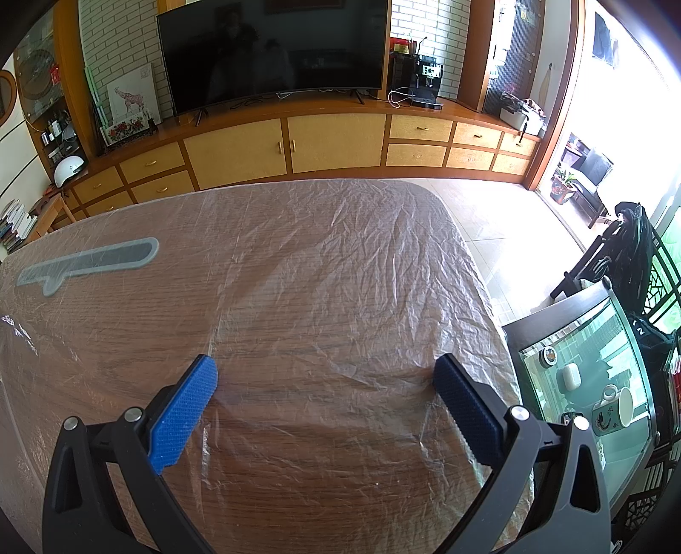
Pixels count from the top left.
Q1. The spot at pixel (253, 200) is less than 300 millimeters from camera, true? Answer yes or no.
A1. Yes

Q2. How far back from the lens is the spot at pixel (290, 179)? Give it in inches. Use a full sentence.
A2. From where the picture was taken, the spot at pixel (290, 179) is about 59.5 inches away.

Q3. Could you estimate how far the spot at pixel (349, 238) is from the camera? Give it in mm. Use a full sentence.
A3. Along the camera's viewing axis, the spot at pixel (349, 238) is 168 millimeters out.

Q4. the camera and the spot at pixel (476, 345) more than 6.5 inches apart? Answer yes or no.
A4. No

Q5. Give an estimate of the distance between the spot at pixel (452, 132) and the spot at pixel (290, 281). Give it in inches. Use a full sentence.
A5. In the real scene, the spot at pixel (452, 132) and the spot at pixel (290, 281) are separated by 70.0 inches, point to point.

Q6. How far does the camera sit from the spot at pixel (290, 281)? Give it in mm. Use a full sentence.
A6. The spot at pixel (290, 281) appears at a camera distance of 149 millimeters.

